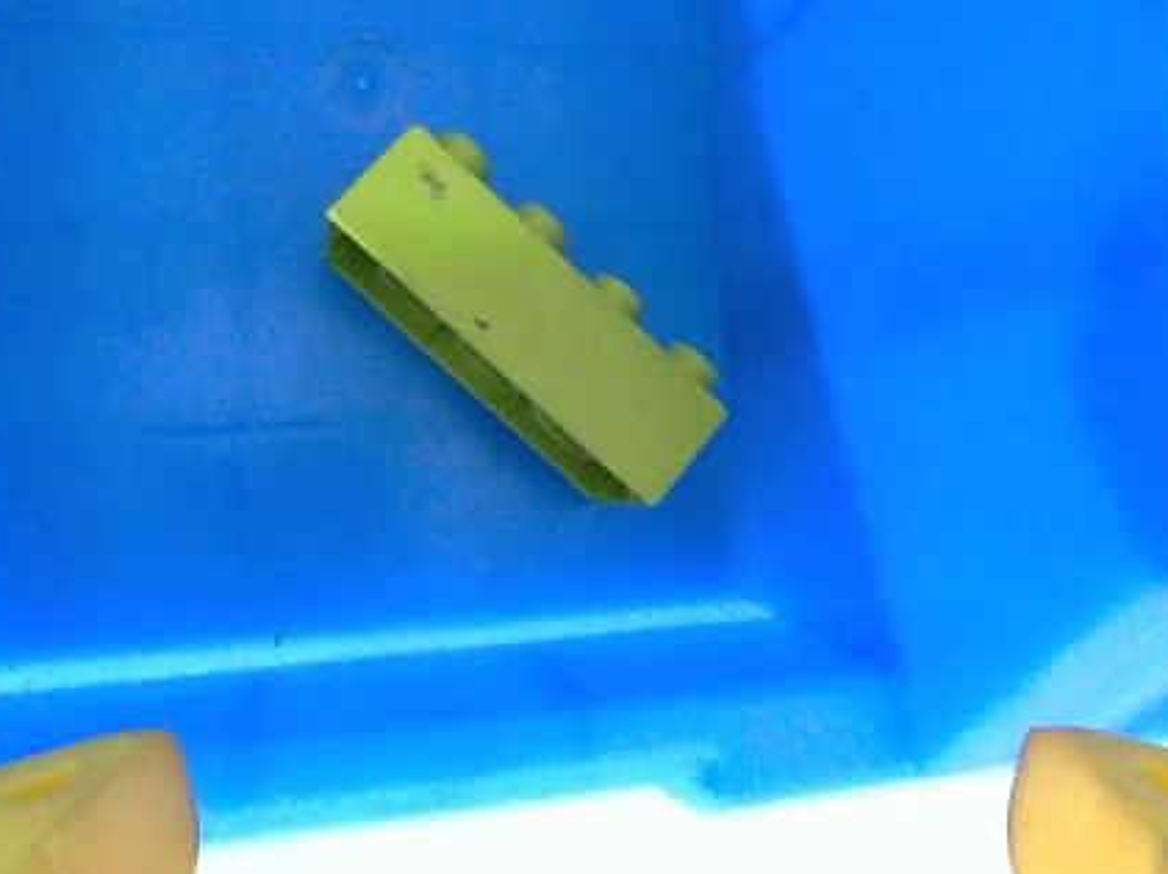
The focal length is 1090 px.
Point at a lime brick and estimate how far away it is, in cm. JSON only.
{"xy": [528, 320], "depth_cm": 15.8}
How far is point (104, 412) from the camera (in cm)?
17.2
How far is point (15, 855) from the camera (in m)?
0.068
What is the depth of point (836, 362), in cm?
16.1
